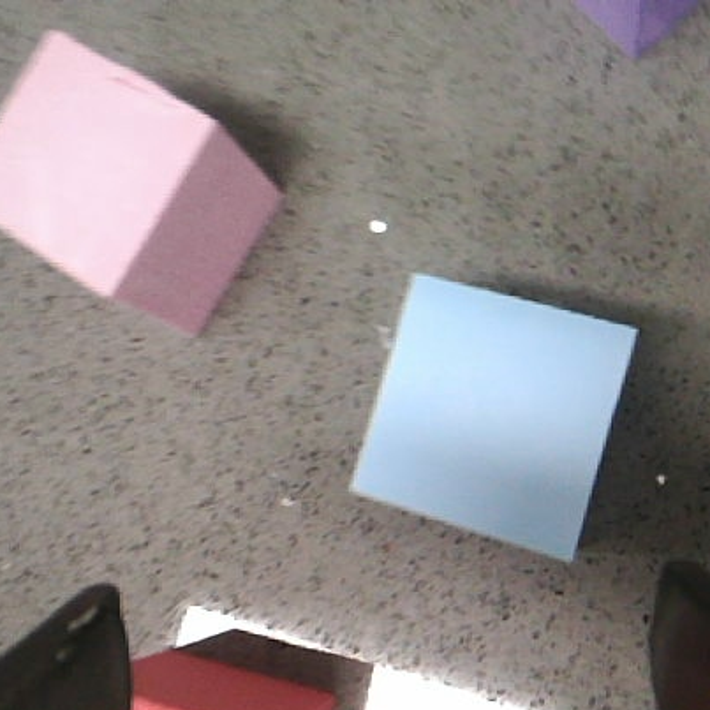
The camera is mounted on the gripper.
Splitting the image with a vertical line between the purple cube at <643, 30> and the smoother blue block at <499, 391>, is the smoother blue block at <499, 391> in the left or right part? -> Left.
Does the smoother blue block at <499, 391> appear somewhere other than right of the photo's centre? -> No.
Could the gripper sweep through the whole left half of the photo and hit the purple cube at <643, 30>? -> No.
